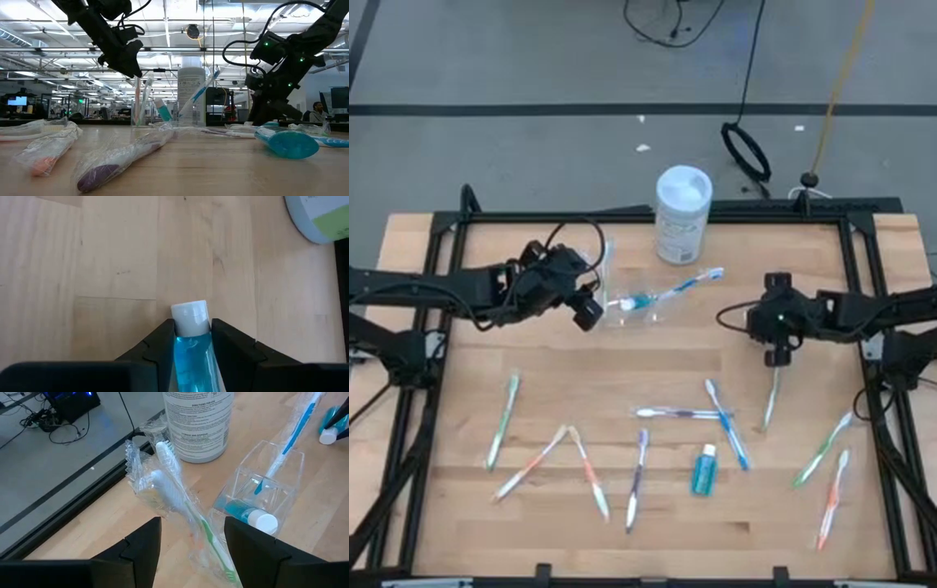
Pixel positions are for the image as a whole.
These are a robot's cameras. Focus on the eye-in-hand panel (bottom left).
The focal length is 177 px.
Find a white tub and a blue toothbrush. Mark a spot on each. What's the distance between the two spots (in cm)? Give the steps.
White tub: at (197, 424), depth ≈ 25.5 cm
Blue toothbrush: at (297, 428), depth ≈ 20.5 cm
Gap in the image plane ≈ 11.3 cm
Depth gap = 25.5 - 20.5 = 5.0 cm
Straight-line distance = sqrt(gap in the image plane^2 + depth gap^2) = sqrt(11.3^2 + 5.0^2) = 12.4 cm
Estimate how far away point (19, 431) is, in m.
2.06
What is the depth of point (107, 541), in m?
0.27
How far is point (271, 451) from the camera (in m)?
0.32
